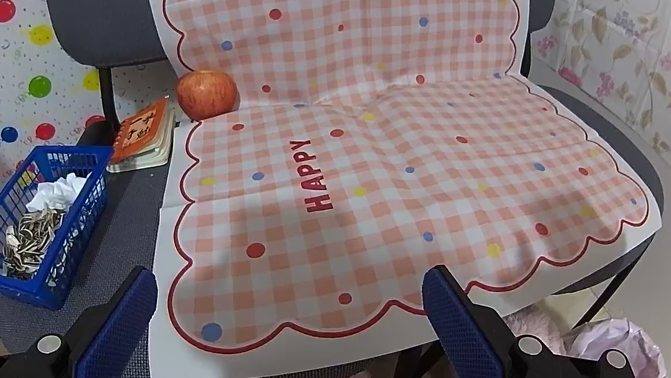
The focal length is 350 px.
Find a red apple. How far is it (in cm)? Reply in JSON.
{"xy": [208, 94], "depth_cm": 43.7}
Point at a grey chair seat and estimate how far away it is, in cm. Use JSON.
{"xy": [102, 260], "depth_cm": 28.2}
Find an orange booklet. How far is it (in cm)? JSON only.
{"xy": [143, 131], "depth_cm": 40.1}
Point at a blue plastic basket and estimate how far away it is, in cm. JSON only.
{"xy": [36, 217], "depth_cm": 27.0}
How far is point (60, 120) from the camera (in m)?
0.586
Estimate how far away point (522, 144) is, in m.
0.369
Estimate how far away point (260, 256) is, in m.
0.278
